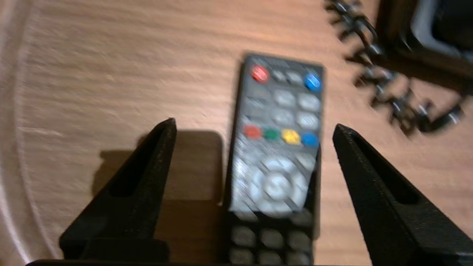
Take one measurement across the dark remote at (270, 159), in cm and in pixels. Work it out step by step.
Real size ≈ 4.6 cm
Edge pixels: (229, 158), (319, 161)
Apparent size = √((319 − 229)² + (161 − 158)²) = 90 px
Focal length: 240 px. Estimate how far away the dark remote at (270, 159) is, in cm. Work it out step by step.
Depth = focal length × real size / apparent size = 240 × 4.6 / 90 = 12.3 cm
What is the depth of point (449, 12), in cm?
12.8
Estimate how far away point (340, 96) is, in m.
0.14
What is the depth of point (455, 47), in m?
0.13
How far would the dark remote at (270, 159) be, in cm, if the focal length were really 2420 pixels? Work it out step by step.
Depth = focal length × real size / apparent size = 2420 × 4.6 / 90 = 123.7 cm
